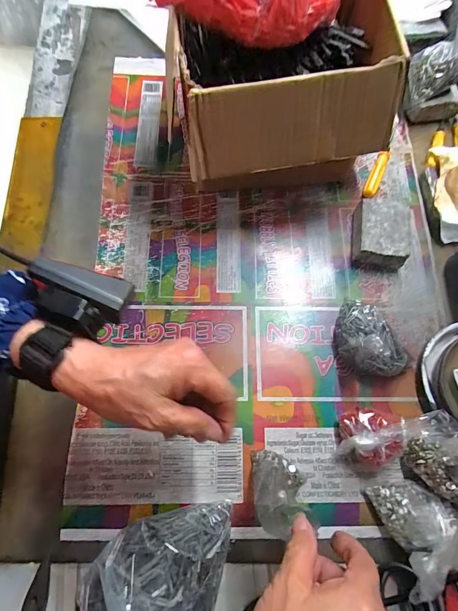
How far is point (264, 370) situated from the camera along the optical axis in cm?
35.8

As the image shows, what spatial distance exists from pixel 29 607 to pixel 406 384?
0.423 metres

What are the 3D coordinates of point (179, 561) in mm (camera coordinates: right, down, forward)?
(-40, 205, 251)

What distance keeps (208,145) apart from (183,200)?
118 millimetres

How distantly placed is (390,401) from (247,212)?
28.2 centimetres

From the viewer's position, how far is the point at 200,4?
0.967ft

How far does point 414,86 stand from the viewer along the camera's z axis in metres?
0.447

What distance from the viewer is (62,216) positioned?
0.414 metres

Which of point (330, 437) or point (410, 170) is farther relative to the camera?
point (410, 170)

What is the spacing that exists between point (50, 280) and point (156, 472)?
21.7 centimetres

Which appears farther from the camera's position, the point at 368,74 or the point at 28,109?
the point at 28,109

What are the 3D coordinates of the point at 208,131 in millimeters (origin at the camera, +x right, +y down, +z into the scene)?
(-19, -161, 304)

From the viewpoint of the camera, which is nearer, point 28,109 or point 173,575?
point 173,575

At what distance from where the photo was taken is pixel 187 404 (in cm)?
23.9

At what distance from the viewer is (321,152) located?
333mm

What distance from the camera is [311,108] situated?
0.303 meters

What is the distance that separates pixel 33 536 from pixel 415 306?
0.474 metres

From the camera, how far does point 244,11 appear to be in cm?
29.9

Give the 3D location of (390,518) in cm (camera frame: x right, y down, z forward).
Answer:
(15.4, 20.4, 30.0)

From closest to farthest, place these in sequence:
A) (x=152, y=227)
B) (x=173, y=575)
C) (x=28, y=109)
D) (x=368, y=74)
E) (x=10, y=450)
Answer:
(x=173, y=575) < (x=368, y=74) < (x=10, y=450) < (x=152, y=227) < (x=28, y=109)

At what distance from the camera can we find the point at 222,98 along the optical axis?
0.938 ft

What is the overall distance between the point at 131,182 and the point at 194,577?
43.1cm

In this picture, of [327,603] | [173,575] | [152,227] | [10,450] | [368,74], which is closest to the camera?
[327,603]
